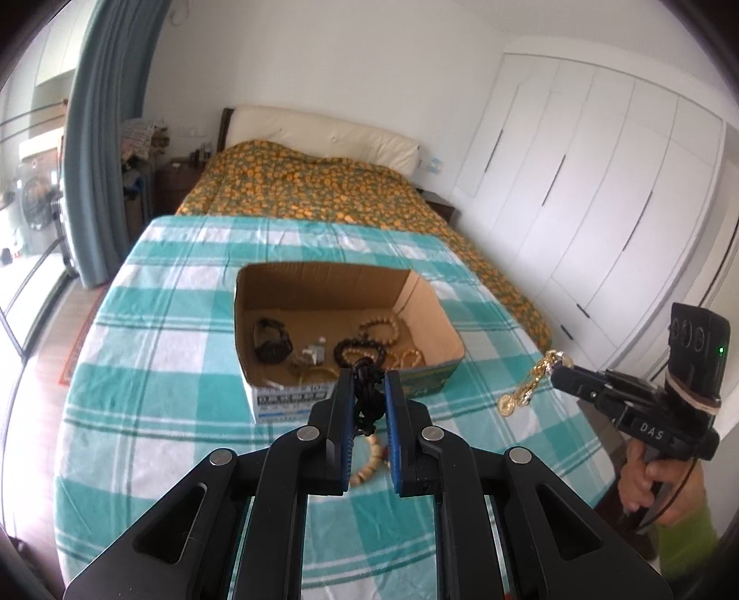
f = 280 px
(1) Where along the depth axis is the cardboard box at (x=444, y=319), counting from the camera?
Solution: approx. 16.7 in
(2) Along the viewing direction, how far away is the checked cloth at (x=153, y=323)?
Solution: approx. 13.7 in
(3) What distance is the dark watch at (x=273, y=344) from the camera at?
Solution: approx. 13.8 in
(4) Point (x=535, y=122) nearer to the lens than point (x=590, y=351)?
Solution: no
